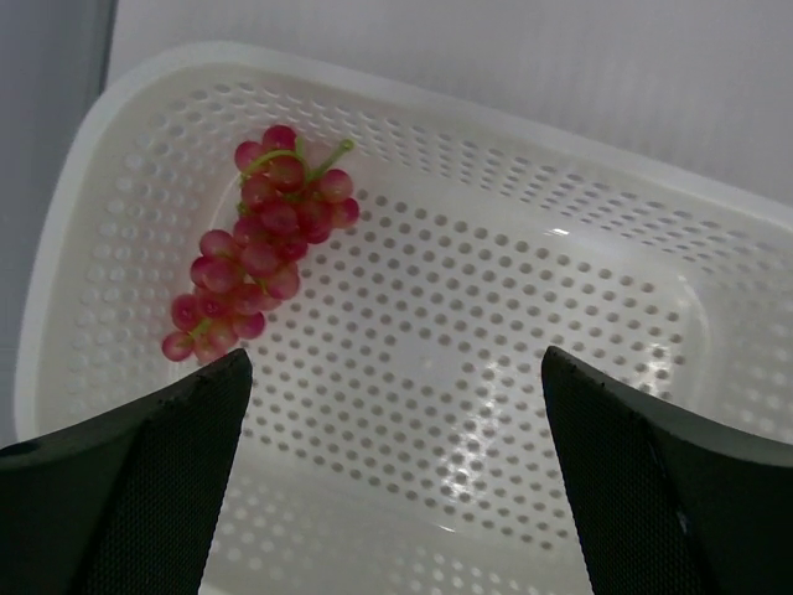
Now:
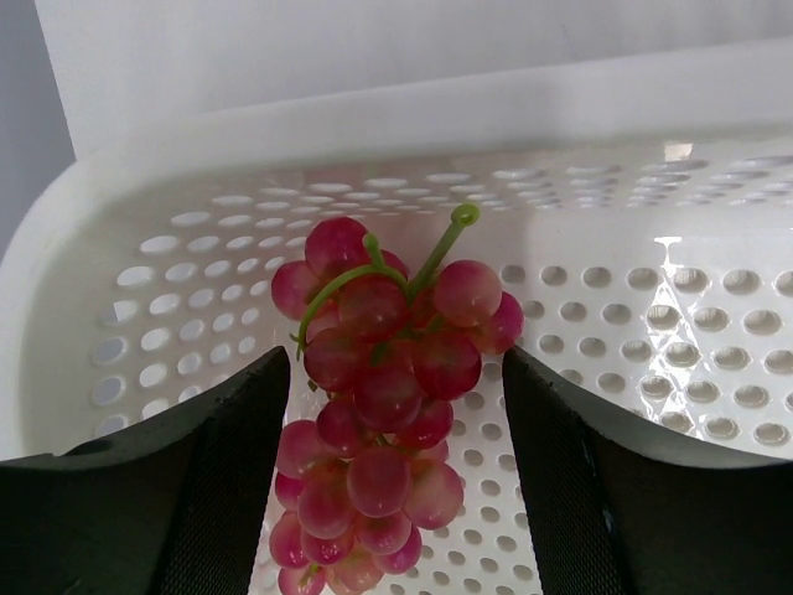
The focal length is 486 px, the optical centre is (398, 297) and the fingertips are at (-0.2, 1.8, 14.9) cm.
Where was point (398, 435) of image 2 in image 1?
[278, 242]
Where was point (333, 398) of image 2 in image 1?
[250, 213]
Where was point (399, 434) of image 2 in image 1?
[279, 241]
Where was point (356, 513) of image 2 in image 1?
[238, 283]
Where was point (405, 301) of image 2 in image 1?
[303, 179]
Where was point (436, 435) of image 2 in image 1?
[296, 255]
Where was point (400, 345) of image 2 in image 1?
[293, 200]
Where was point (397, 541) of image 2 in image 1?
[256, 305]
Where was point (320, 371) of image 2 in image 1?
[248, 195]
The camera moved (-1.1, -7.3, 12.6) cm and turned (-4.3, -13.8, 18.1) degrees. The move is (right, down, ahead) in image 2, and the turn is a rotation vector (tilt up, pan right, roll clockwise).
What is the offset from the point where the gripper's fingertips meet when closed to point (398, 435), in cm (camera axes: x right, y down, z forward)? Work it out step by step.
In image 1: (278, 242)
Lens distortion: small
Corrected for the turn = (278, 242) rotated by (4.3, 13.8, -18.1) degrees = (379, 229)
Parallax in y = 229 - 435 = -206 px
Pixels from centre = 229 - 297 = -68 px
Depth = (focal length · move down - pixels from centre · move ahead) / parallax = (486 · (-7.3) - (-68) · 12.6) / (-206) = (-3547.8 - (-856.8)) / (-206) = -2691 / (-206) = 13.1 cm
Right of the camera = (x - centre x) · depth / focal length = (398 - 398) · 13.1 / 486 = 0.0 cm
Down from the camera = (y - centre y) · depth / focal length = (435 - 297) · 13.1 / 486 = 3.7 cm
From the fingertips = (right, down, depth) - fingertips = (0.0, 3.7, 13.1) - (-0.2, 1.8, 14.9) = (0.2, 1.9, -1.8) cm
Would the fingertips close on that exact spot? maybe
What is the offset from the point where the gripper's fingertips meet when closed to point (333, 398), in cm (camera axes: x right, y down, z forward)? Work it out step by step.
In image 1: (250, 213)
Lens distortion: small
Corrected for the turn = (250, 213) rotated by (4.3, 13.8, -18.1) degrees = (345, 211)
Parallax in y = 211 - 398 = -187 px
Pixels from centre = 211 - 297 = -86 px
Depth = (focal length · move down - pixels from centre · move ahead) / parallax = (486 · (-7.3) - (-86) · 12.6) / (-187) = (-3547.8 - (-1083.6)) / (-187) = -2464.2 / (-187) = 13.2 cm
Right of the camera = (x - centre x) · depth / focal length = (333 - 398) · 13.2 / 486 = -1.8 cm
Down from the camera = (y - centre y) · depth / focal length = (398 - 297) · 13.2 / 486 = 2.7 cm
From the fingertips = (right, down, depth) - fingertips = (-1.8, 2.7, 13.2) - (-0.2, 1.8, 14.9) = (-1.6, 0.9, -1.7) cm
Would the fingertips close on that exact spot? yes
